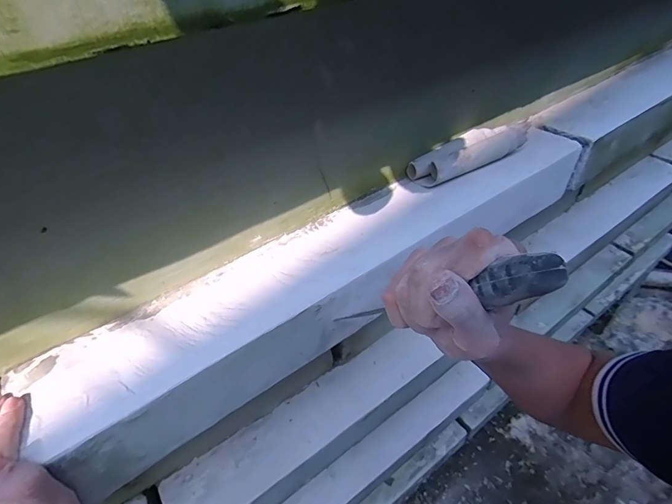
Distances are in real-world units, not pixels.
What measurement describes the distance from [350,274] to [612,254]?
1.06 meters

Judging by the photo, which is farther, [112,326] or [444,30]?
[444,30]

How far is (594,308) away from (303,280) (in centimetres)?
129.8

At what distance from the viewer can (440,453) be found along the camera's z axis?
989 mm

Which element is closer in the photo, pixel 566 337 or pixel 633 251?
pixel 633 251

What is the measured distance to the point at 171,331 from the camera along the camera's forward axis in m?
0.30

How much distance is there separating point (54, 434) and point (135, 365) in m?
0.06

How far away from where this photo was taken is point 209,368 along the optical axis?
27.6cm

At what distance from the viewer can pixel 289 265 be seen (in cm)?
34.2

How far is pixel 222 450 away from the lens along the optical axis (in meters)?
0.50

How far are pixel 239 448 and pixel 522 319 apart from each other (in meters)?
0.74

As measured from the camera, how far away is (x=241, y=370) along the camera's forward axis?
0.29 m

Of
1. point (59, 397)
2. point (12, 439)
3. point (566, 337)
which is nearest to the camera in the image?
point (12, 439)

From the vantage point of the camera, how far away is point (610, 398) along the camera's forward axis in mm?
331

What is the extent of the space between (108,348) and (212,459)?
27.9cm

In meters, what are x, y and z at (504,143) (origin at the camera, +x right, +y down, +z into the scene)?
(0.188, -0.121, 0.419)

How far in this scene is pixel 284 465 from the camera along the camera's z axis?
48.1cm

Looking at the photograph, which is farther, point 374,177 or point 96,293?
point 374,177

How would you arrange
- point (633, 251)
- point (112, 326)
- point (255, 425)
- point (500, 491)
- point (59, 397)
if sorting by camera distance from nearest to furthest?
point (59, 397), point (112, 326), point (255, 425), point (633, 251), point (500, 491)

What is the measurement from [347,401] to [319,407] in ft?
0.13

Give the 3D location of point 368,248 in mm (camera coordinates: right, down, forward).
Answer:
(30, -3, 348)

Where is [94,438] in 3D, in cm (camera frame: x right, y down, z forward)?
(-15.5, 12.0, 24.8)

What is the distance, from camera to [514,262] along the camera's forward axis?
0.610 feet
